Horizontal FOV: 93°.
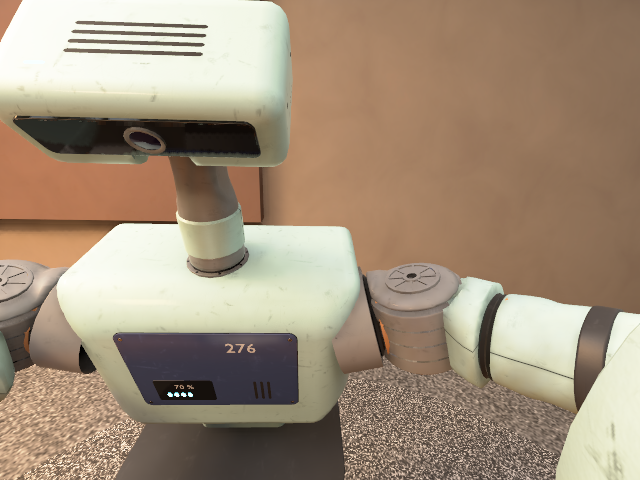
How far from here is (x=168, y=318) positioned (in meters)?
0.304

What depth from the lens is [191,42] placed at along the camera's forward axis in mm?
184

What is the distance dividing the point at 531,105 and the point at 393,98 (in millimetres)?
837

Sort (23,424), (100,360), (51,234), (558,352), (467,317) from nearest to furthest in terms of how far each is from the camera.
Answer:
(558,352) < (467,317) < (100,360) < (23,424) < (51,234)

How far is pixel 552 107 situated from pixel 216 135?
7.576ft

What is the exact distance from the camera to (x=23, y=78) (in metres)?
0.171

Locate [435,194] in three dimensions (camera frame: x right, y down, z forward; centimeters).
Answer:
(74.6, -29.4, 194.7)

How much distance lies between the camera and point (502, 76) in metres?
1.760

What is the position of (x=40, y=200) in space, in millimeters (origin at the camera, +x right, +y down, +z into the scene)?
(-1648, -233, 1776)

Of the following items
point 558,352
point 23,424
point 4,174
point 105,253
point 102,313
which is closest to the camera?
point 558,352

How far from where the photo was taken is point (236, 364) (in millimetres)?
332

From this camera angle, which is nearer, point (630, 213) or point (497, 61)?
point (497, 61)

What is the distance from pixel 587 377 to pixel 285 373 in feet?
0.876

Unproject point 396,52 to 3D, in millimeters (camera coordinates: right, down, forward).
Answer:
(435, -1065, 1711)

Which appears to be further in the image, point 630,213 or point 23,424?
point 630,213

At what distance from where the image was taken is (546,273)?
2.126 metres

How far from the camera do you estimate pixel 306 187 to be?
1.913 metres

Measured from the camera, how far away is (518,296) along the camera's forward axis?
274mm

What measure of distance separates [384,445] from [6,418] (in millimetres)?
1749

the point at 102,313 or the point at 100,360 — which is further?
the point at 100,360

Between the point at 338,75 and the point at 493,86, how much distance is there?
3.009 ft

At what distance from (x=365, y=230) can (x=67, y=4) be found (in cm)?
187.1

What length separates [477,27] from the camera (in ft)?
5.533
